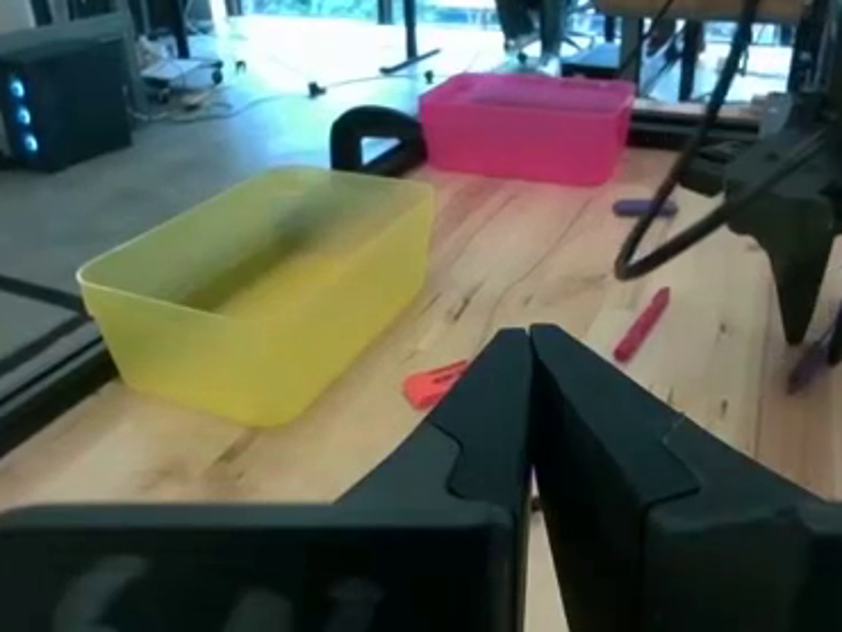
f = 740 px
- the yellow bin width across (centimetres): 19.3
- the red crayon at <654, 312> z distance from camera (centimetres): 44.8
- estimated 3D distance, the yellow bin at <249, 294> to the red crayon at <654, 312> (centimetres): 25.5
